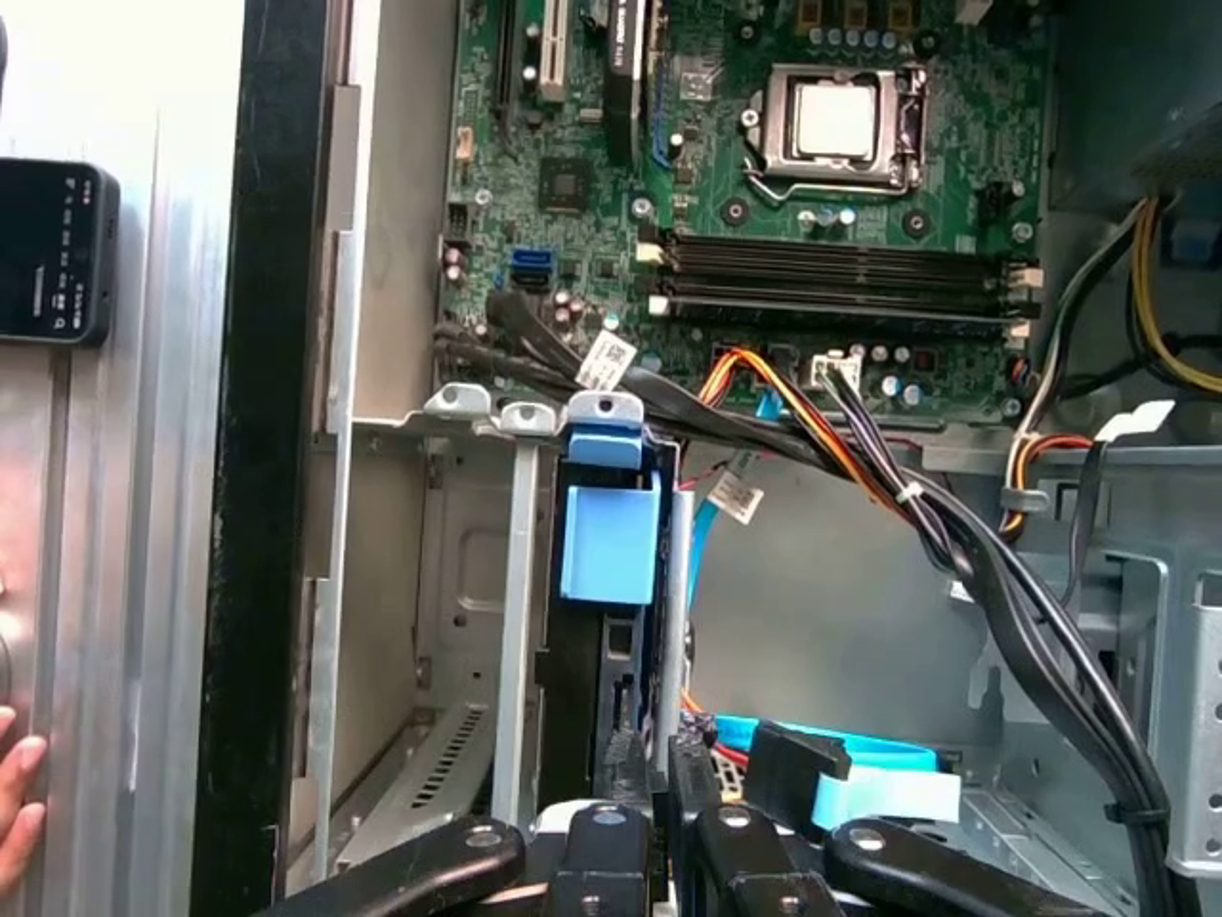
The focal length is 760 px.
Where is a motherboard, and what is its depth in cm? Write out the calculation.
Location: (795, 180)
Opposite edges: (450, 197), (1040, 216)
Span in the image = sqrt((1040 - 450)^2 + (216 - 197)^2) = 590 px
True span ≈ 24.3 cm
Depth = focal length * true span / span in the image = 760 * 24.3 / 590 = 31.3 cm
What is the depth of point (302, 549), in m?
0.16
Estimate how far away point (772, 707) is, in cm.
33.0
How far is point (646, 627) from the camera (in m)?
0.18
